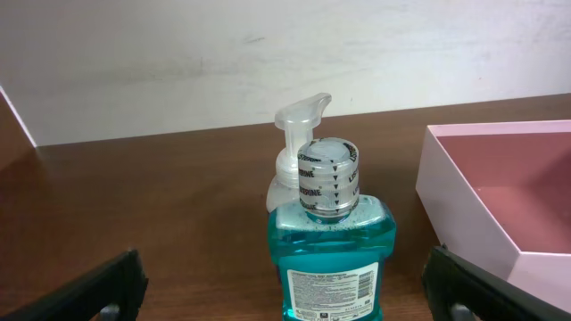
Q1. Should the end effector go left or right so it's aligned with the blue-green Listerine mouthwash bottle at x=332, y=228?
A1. Right.

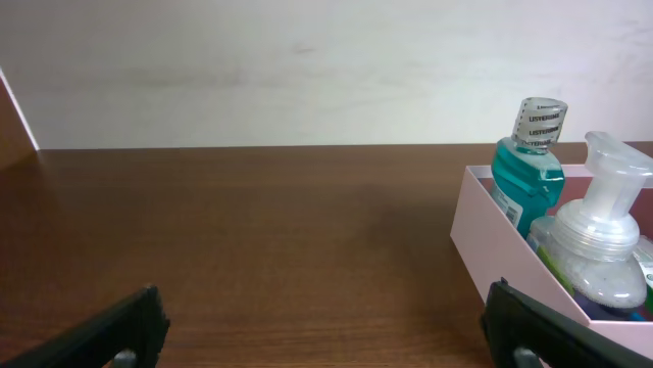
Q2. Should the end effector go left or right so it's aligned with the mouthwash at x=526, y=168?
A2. Right.

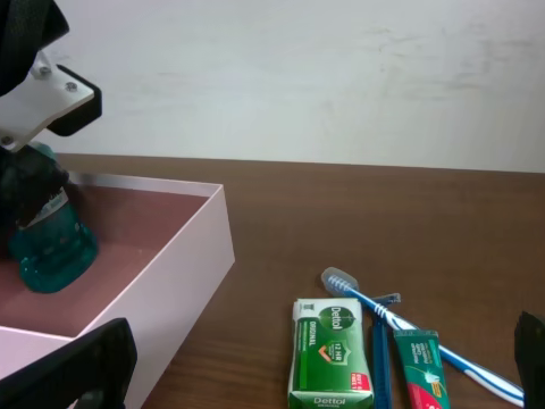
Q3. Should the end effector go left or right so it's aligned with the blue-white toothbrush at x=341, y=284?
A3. Right.

